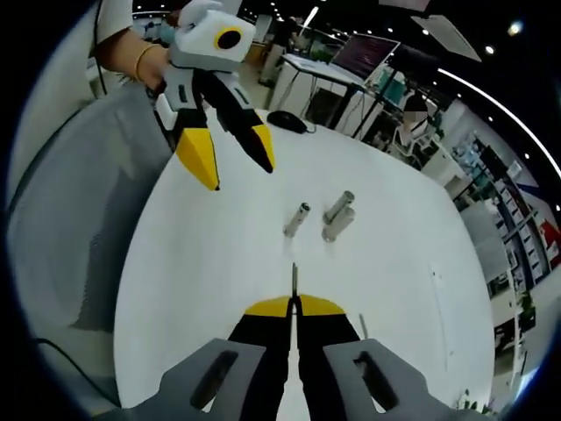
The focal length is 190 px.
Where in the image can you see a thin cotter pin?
[294, 281]

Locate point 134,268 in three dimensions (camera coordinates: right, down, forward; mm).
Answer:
(-188, 66, 160)

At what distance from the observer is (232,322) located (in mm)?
175

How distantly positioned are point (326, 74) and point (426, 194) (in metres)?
0.567

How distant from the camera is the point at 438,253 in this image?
38.9cm

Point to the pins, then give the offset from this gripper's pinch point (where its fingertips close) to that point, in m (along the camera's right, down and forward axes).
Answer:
(297, 219), offset (0.006, -0.055, 0.109)

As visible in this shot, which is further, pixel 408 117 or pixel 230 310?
pixel 408 117

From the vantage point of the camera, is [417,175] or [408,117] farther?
[408,117]

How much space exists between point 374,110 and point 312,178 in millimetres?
1969

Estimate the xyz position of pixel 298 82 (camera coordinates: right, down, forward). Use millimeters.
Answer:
(91, -1364, 1567)

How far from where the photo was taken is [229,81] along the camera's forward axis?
15.3 cm

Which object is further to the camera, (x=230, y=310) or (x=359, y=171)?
(x=359, y=171)

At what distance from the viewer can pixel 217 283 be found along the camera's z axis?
195mm

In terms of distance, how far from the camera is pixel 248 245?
0.783 ft

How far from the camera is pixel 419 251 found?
36.1 cm

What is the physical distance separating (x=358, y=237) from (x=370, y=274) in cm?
7.1

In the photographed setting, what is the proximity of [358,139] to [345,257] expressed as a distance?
2214 millimetres

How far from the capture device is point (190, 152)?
0.109 metres

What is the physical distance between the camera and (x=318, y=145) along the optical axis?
46.3cm
